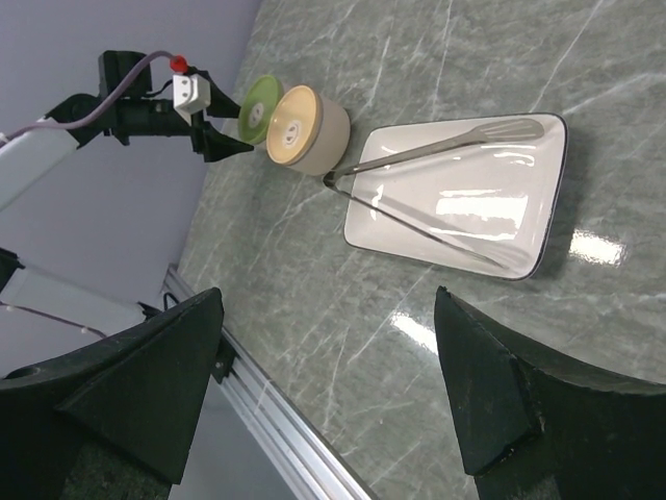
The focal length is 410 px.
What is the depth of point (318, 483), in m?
0.524
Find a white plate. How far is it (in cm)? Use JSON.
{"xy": [486, 197], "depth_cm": 40.4}
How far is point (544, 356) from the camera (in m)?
0.085
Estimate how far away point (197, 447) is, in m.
0.761
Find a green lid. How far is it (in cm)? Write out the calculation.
Position in the image: (260, 103)
Opposite edges: (245, 142), (271, 76)
Size in pixels = √((271 - 245)² + (142 - 76)²) = 71 px
Actual size ≈ 11.3 cm
Depth = focal length · actual size / size in pixels = 410 · 11.3 / 71 = 65.3 cm
